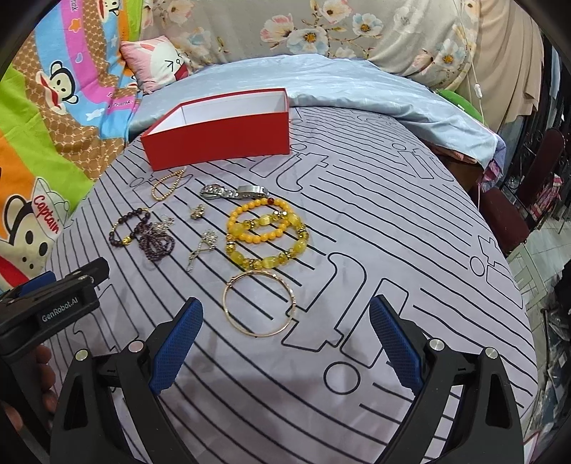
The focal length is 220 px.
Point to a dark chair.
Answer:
(504,221)

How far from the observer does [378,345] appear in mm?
143

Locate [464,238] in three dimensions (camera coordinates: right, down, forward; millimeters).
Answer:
(210, -2, 199)

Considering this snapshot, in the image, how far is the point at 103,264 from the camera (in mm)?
138

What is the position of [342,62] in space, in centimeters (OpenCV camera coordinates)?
(28.9, -91.5, 83.8)

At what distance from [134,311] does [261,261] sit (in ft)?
0.433

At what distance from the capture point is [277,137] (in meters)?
0.285

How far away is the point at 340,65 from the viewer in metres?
0.812

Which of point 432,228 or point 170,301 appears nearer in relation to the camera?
point 170,301

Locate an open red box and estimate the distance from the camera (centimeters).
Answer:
(221, 139), 28.1 centimeters

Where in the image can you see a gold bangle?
[260, 303]

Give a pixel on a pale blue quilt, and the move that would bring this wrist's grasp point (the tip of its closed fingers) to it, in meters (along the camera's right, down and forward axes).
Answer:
(321, 89), offset (0.088, -0.423, 0.338)

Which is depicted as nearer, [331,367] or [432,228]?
[331,367]

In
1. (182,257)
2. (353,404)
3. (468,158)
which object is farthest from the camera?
(468,158)

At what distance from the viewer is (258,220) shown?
0.222m

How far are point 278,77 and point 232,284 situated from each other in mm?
724

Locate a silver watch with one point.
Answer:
[234, 191]

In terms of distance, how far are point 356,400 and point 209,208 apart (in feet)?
0.781

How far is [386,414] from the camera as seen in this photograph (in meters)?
0.108

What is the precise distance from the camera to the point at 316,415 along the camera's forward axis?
11.4 centimetres

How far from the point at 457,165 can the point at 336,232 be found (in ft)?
1.926

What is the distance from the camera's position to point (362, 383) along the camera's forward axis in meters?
0.126
